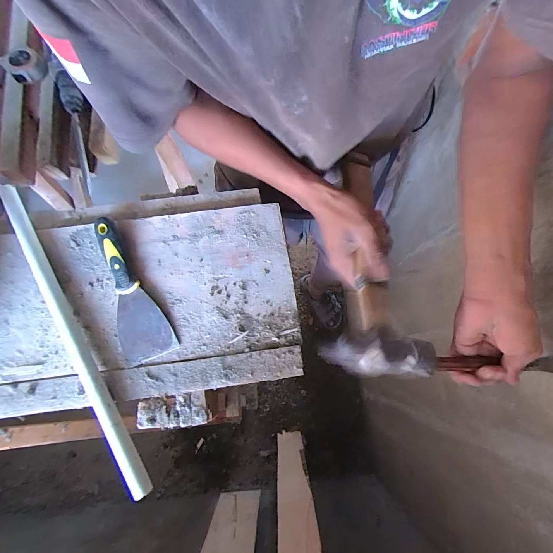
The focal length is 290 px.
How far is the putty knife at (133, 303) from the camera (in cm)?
38.2
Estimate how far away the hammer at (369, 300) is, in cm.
34.2
